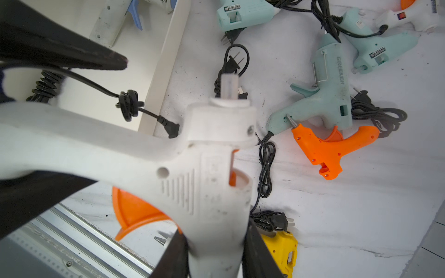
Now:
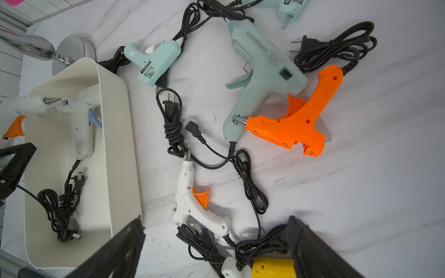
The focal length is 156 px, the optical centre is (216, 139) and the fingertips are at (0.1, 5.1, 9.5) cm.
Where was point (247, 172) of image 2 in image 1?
[270, 163]
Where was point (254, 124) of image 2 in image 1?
[302, 132]
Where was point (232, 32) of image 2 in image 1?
[325, 45]
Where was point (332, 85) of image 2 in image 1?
[367, 140]
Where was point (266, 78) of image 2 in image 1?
[328, 104]
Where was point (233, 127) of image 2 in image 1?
[281, 123]
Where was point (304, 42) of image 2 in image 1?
[361, 95]
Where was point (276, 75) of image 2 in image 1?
[337, 107]
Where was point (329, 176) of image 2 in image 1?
[319, 195]
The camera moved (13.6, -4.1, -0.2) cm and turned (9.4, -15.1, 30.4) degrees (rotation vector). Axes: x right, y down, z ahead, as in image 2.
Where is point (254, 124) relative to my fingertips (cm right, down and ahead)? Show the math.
Match in image 1: (302, 132)
Lens distortion: small
Corrected for the turn = (302, 132) rotated by (-9.4, 15.1, -30.4) degrees = (349, 95)
Parallax in x = 349 - 254 = 95 px
Pixels from centre = 349 - 216 = 133 px
Depth = (focal length * move right - pixels from centre * move ahead) / parallax = (156 * 13.6 - 133 * (-0.2)) / 95 = (2121.6 - (-26.6)) / 95 = 2148.2 / 95 = 22.6 cm
Right of the camera ~ 5.5 cm
Down from the camera ~ -1.9 cm
Offset = (right, down, depth) - fingertips = (5.5, -1.9, 22.6) - (0.1, 5.1, 9.5) = (5.4, -7.0, 13.1) cm
Would closing now pinch that exact spot? no
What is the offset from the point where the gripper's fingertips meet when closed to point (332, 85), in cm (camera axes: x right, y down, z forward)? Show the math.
Match in image 1: (367, 140)
Lens distortion: small
Corrected for the turn = (367, 140) rotated by (-9.4, 15.1, -30.4) degrees = (443, 54)
Parallax in x = 443 - 332 = 111 px
Pixels from centre = 443 - 216 = 227 px
Depth = (focal length * move right - pixels from centre * move ahead) / parallax = (156 * 13.6 - 227 * (-0.2)) / 111 = (2121.6 - (-45.4)) / 111 = 2167 / 111 = 19.5 cm
Right of the camera ~ 14.5 cm
Down from the camera ~ -6.3 cm
Offset = (right, down, depth) - fingertips = (14.5, -6.3, 19.5) - (0.1, 5.1, 9.5) = (14.4, -11.4, 10.0) cm
Would closing now pinch that exact spot? no
